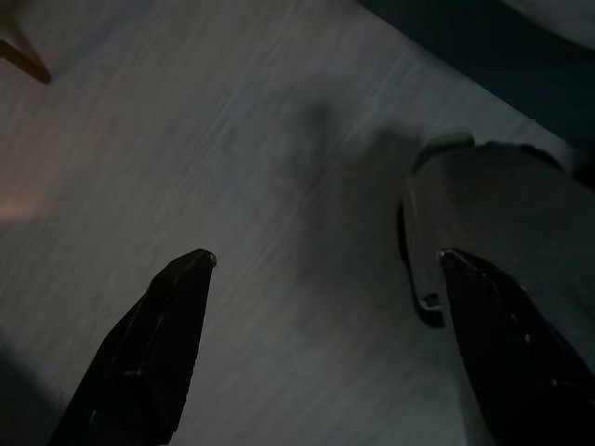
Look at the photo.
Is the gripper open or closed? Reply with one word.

Open

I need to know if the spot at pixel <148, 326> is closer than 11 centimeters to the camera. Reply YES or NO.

YES

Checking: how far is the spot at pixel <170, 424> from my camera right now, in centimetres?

about 7.7 centimeters

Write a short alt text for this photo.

A dim view from a gripper looking down at a room, with a dark rounded object on the right.

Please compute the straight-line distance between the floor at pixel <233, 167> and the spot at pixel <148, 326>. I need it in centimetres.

about 50.6 centimeters

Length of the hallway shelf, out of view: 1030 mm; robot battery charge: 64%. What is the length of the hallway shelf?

The hallway shelf is 1030 mm long.

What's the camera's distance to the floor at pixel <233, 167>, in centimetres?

about 56.5 centimeters

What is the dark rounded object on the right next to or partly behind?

It is partly behind the right gripper finger.

